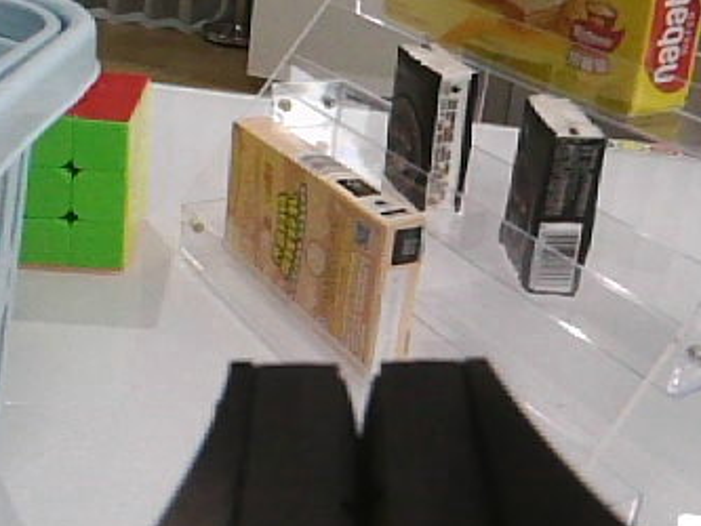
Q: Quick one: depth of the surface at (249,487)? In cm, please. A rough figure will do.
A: about 9 centimeters
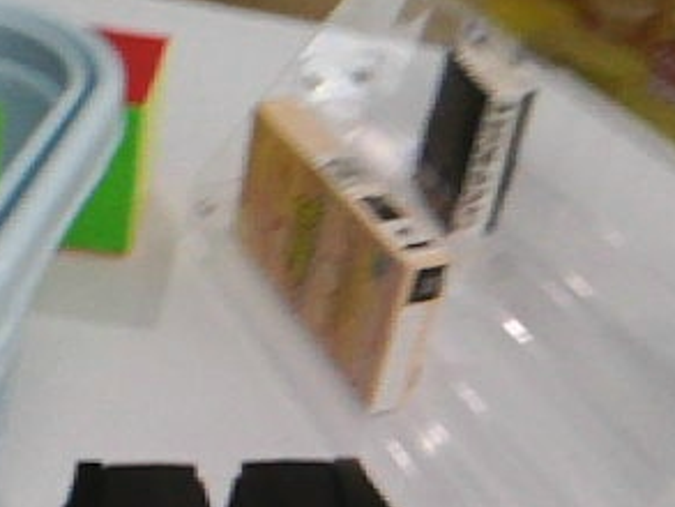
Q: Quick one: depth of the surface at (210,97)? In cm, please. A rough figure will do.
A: about 79 centimeters
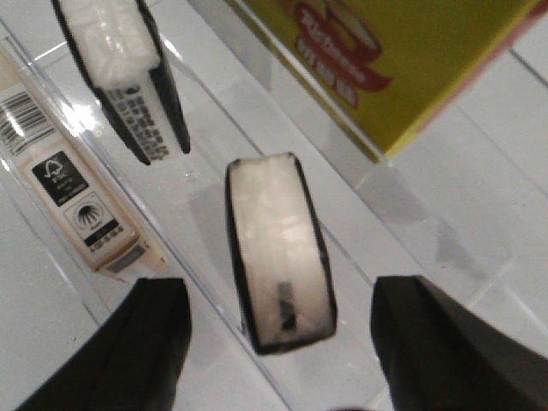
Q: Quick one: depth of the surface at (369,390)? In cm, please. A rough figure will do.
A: about 26 centimeters
